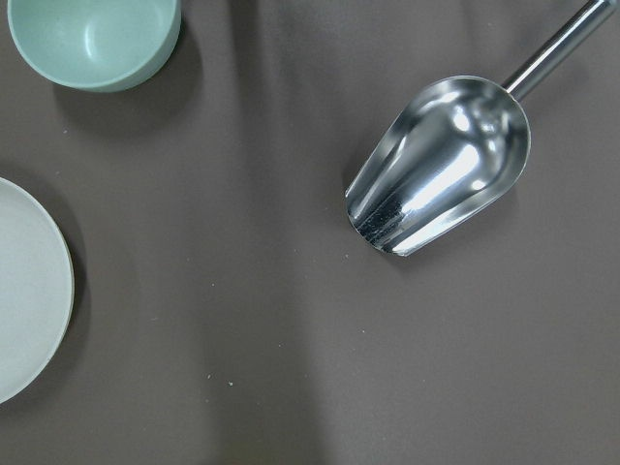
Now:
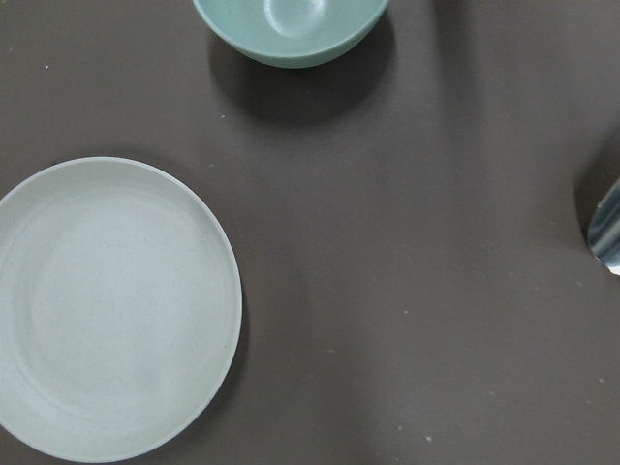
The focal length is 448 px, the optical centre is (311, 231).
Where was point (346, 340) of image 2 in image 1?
[167, 309]
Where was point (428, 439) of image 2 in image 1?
[230, 384]
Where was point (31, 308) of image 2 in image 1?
out of view
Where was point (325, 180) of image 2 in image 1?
[149, 181]
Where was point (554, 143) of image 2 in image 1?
[327, 144]
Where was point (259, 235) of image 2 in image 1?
[97, 228]
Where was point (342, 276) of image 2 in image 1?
[163, 258]
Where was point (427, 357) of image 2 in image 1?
[230, 320]
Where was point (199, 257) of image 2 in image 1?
[48, 247]
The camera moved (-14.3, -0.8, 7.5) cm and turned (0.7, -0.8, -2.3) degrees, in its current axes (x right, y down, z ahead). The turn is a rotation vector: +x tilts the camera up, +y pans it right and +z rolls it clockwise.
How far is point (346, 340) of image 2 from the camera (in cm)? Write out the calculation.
In image 1: (167, 309)
Lens distortion: small
Corrected for the turn = (167, 309) rotated by (-0.7, 0.8, 2.3) degrees = (170, 309)
Disparity in x = 170 - 346 = -176 px
Pixels from centre = 170 - 311 = -141 px
Depth = (focal length * move right - pixels from centre * move ahead) / disparity = (448 * (-14.3) - (-141) * 7.5) / (-176) = (-6406.4 - (-1057.5)) / (-176) = -5348.9 / (-176) = 30.4 cm
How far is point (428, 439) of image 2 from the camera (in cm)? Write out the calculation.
In image 1: (230, 384)
Lens distortion: small
Corrected for the turn = (230, 384) rotated by (-0.7, 0.8, 2.3) degrees = (230, 386)
Disparity in x = 230 - 428 = -198 px
Pixels from centre = 230 - 311 = -81 px
Depth = (focal length * move right - pixels from centre * move ahead) / disparity = (448 * (-14.3) - (-81) * 7.5) / (-198) = (-6406.4 - (-607.5)) / (-198) = -5798.9 / (-198) = 29.3 cm
